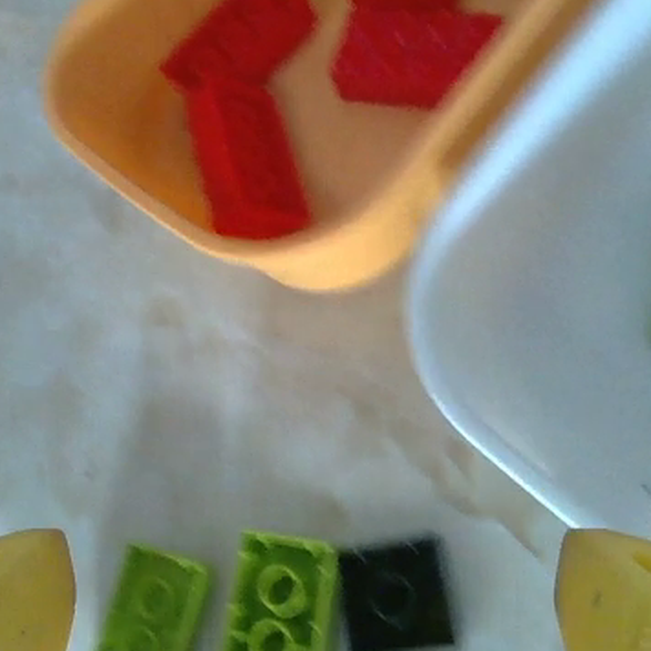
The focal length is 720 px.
1. Suppose someone pokes the white tray near <604, 397> so it slides right in the picture; does it go toward the centre or away from the centre of the frame?
Away from the centre
2. Which side of the frame, right or left, holds the white tray near <604, 397>?
Right
